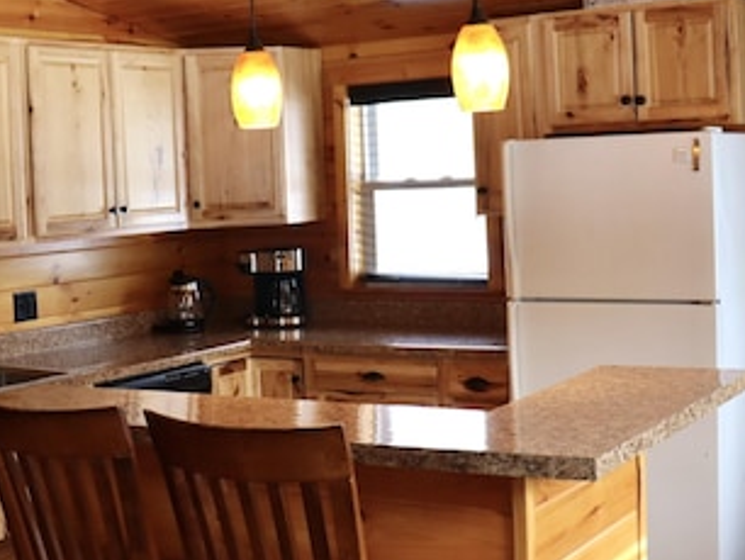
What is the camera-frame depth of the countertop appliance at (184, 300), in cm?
527.9
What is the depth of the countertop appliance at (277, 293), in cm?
532.8
